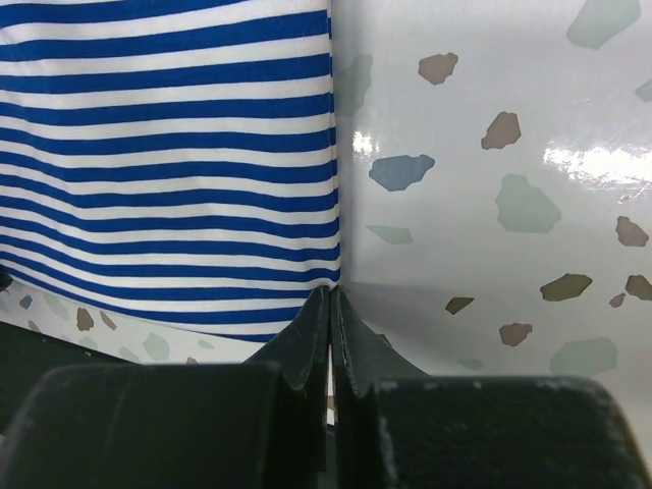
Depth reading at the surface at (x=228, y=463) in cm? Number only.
2.9

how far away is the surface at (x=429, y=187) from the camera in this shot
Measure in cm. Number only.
12.1

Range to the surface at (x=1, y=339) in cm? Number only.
26.2

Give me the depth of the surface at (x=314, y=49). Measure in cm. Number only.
11.0

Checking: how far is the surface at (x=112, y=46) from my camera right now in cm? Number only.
13.0

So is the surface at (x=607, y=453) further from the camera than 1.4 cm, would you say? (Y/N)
Y

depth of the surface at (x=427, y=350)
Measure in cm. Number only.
14.9

